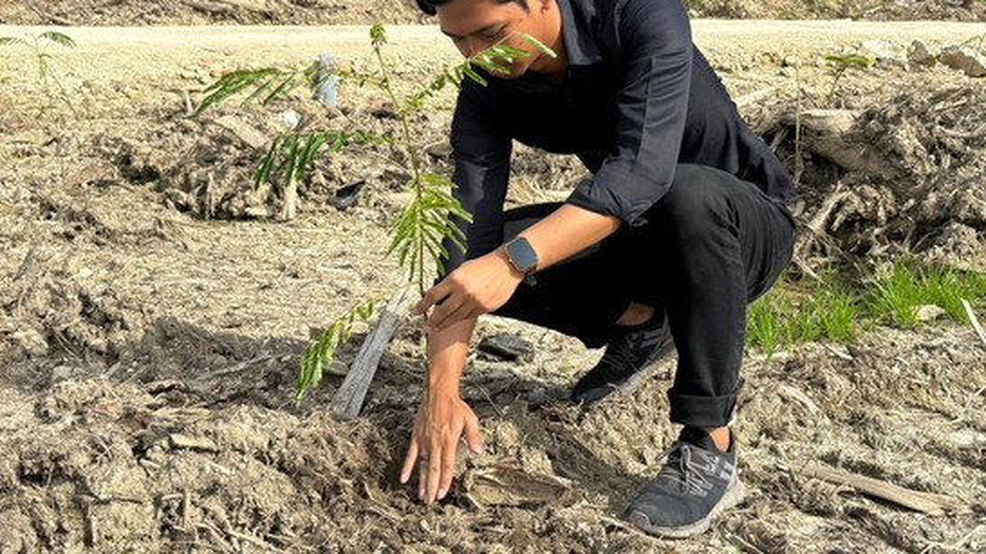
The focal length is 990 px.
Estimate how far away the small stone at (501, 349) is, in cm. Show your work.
Endpoints: (479, 341), (530, 352)
True span ≈ 19.8 cm
Apparent span = √((530 - 479)² + (352 - 341)²) = 52 px
Depth = focal length · true span / apparent span = 990 · 19.8 / 52 = 377.0 cm
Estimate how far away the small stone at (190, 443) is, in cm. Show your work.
Endpoints: (168, 440), (218, 446)
True span ≈ 14.0 cm
Apparent span = √((218 - 168)² + (446 - 440)²) = 50 px
Depth = focal length · true span / apparent span = 990 · 14.0 / 50 = 277.2 cm
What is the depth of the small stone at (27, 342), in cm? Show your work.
Endpoints: (19, 330), (44, 355)
True span ≈ 13.5 cm
Apparent span = √((44 - 19)² + (355 - 330)²) = 35 px
Depth = focal length · true span / apparent span = 990 · 13.5 / 35 = 381.9 cm
